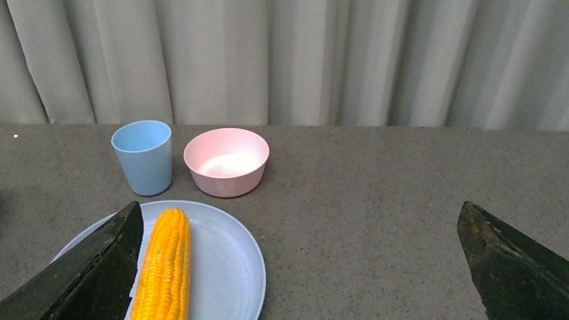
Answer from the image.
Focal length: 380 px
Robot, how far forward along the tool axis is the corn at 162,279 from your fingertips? 0.157 meters
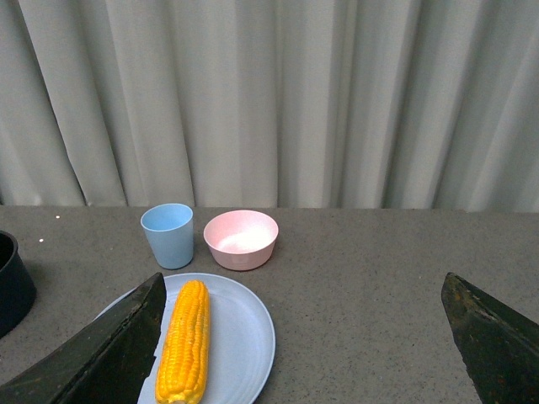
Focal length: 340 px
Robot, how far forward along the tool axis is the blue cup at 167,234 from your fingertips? 0.320 meters
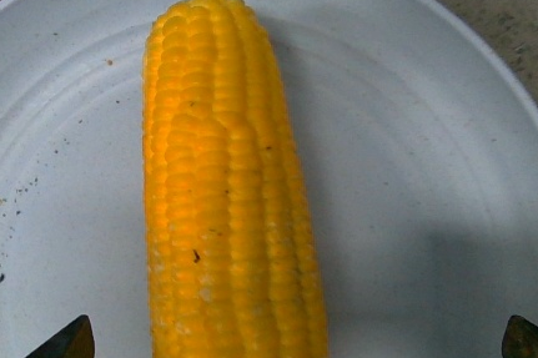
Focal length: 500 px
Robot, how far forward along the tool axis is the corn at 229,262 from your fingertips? 0.023 meters
